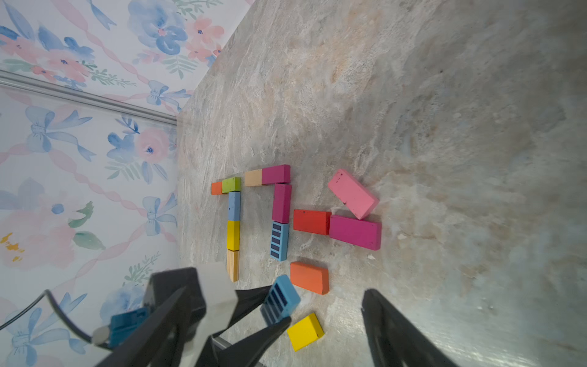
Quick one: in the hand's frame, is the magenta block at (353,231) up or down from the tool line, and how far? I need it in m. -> 0.074 meters down.
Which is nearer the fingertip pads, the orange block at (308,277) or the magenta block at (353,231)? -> The magenta block.
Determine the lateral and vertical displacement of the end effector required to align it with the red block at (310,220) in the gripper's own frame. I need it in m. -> 0.042 meters right and 0.093 meters down.
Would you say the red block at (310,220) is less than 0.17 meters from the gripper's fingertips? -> No.
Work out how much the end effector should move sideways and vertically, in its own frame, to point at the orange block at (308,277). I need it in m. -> 0.039 meters right and 0.159 meters down.
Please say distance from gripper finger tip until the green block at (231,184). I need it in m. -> 0.401 meters.
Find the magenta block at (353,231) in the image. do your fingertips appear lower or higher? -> Lower.
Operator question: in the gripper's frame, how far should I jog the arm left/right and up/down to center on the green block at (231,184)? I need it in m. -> 0.118 meters left and 0.126 meters down.
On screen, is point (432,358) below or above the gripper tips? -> Below.
